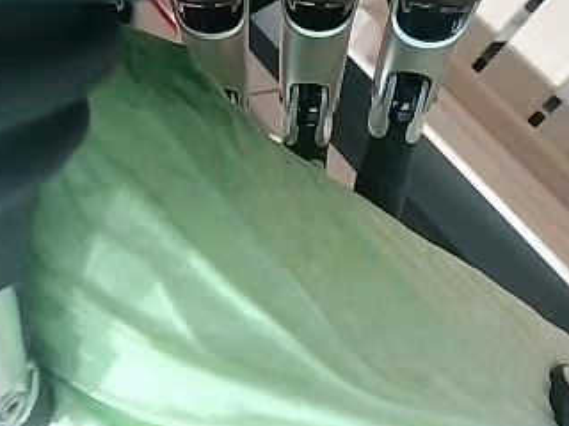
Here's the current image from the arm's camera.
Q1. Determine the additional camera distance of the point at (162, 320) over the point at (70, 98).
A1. Approximately 2.6 cm.

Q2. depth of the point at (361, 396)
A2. Approximately 10.2 cm.

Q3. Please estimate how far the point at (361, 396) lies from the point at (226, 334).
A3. Approximately 2.9 cm.

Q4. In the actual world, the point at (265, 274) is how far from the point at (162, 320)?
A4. Approximately 2.0 cm.

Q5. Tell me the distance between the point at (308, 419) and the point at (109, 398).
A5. Approximately 3.5 cm.

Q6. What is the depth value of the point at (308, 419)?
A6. Approximately 9.9 cm.

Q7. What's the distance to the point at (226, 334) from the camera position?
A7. Approximately 9.4 cm.

